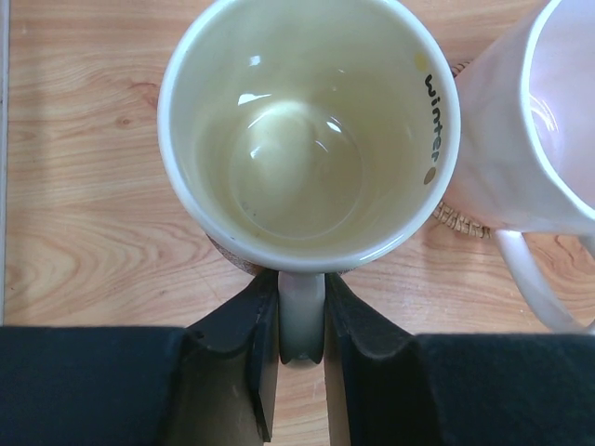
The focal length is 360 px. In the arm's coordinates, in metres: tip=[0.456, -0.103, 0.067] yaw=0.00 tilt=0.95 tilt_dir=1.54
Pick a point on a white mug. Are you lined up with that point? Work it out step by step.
White mug: pixel (523, 178)
Spot straight below the gripper: (301, 271)
Error right in the image: about 0.071 m
Error up in the image: about 0.033 m
Image right, in the arm's axes = (cos(yaw), sin(yaw)) = (cos(0.00), sin(0.00)) = (1.000, 0.000)
Image up, in the arm's axes = (-sin(yaw), cos(yaw)) = (0.000, 1.000)
Move = error right * image right + error up * image up = 0.071 * (1.000, 0.000) + 0.033 * (0.000, 1.000) = (0.071, 0.033) m
Target = tip + move = (0.456, -0.103) + (0.071, 0.033) = (0.527, -0.070) m
Length of the move = sqrt(0.071^2 + 0.033^2) = 0.078 m
Lined up (within 0.02 m)? 0.078 >= 0.02, so no
